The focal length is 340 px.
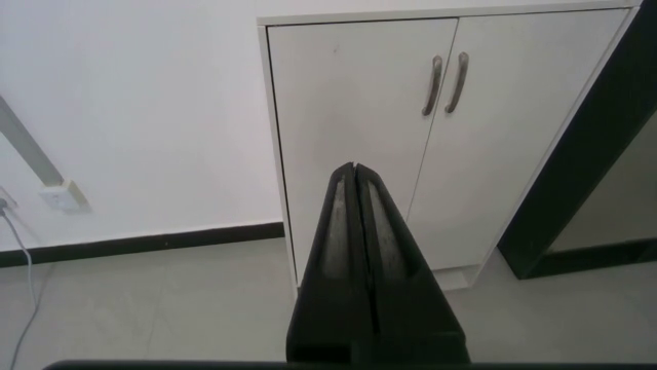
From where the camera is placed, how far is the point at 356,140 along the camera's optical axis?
1.518 feet

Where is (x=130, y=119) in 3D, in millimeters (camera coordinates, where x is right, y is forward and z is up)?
(-386, 662, 138)

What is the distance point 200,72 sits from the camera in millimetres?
617

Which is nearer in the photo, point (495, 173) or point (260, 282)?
point (495, 173)

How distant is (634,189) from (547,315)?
1.151 ft

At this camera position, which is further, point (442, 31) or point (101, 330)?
point (101, 330)

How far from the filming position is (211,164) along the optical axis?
30.07 inches

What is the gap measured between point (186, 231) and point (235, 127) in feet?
1.18

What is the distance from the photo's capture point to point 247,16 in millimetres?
562

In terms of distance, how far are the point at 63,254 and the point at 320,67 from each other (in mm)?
918

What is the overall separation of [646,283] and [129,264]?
1370mm

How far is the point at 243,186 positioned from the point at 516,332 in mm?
740

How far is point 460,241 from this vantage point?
69.6 centimetres

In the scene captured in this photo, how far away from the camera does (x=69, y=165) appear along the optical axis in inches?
28.16

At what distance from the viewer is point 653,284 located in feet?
2.87

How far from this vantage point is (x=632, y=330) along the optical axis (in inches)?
31.35

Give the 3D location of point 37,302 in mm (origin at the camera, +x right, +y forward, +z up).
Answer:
(-722, 836, -282)

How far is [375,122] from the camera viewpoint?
1.468 feet

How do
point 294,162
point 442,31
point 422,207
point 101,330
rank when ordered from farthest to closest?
1. point 101,330
2. point 422,207
3. point 294,162
4. point 442,31

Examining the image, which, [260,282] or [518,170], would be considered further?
[260,282]

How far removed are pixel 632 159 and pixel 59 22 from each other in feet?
3.28

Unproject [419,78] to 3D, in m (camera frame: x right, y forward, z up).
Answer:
(0.115, 0.414, 0.137)

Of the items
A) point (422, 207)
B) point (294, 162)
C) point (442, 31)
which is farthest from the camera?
point (422, 207)
